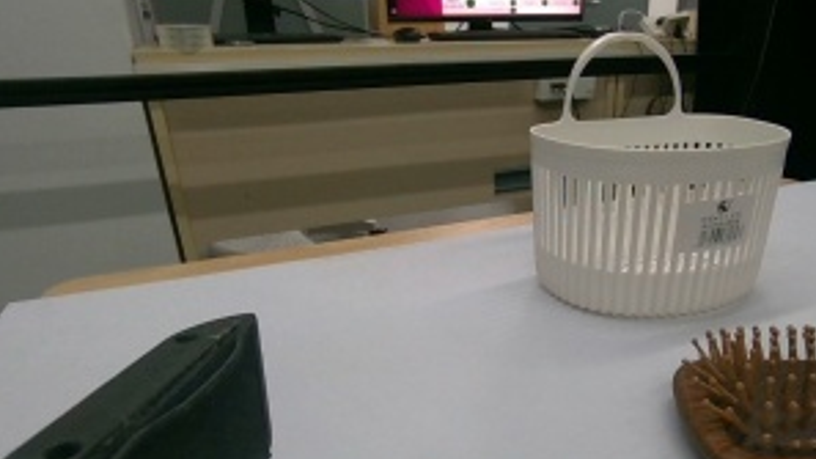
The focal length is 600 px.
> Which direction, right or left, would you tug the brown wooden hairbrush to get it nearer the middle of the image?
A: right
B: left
B
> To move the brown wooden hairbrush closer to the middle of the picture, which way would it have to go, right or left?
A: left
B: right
A
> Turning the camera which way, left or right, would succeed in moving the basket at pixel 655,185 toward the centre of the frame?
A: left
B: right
B
